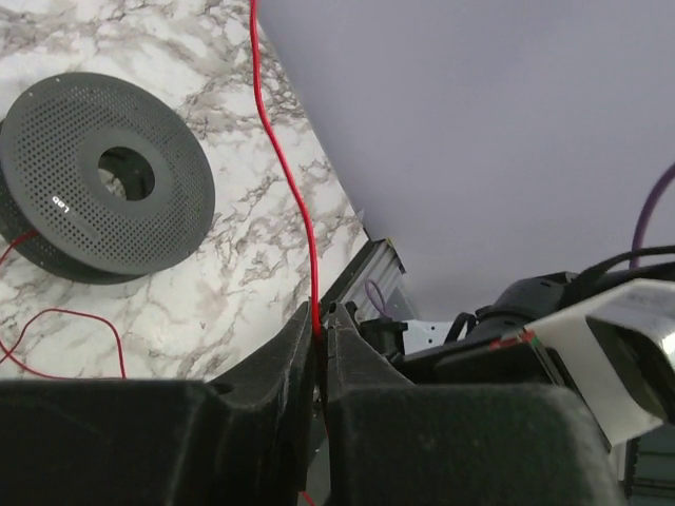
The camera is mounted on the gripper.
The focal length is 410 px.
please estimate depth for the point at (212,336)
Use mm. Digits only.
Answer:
514
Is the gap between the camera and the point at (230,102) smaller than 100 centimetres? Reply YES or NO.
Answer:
YES.
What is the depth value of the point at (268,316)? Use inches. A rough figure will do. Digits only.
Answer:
23
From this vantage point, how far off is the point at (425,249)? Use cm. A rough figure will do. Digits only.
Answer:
86
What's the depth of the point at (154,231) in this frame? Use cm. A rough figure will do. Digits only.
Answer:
41
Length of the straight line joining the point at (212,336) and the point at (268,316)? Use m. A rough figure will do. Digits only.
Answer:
0.10
